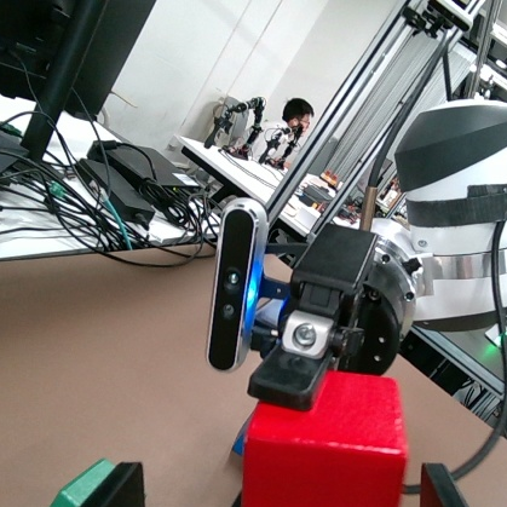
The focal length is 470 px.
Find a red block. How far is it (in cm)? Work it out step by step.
Position in the image: (327, 465)
Opposite edges: (244, 460), (401, 479)
Span in pixels = sqrt((401 - 244)^2 + (479 - 460)^2) = 158 px
Physical span: about 6.6 cm
Distance = focal length * physical span / span in pixels = 470 * 6.6 / 158 = 19.6 cm
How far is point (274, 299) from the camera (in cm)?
31.9
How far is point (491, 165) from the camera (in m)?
0.38
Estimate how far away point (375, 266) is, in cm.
34.9
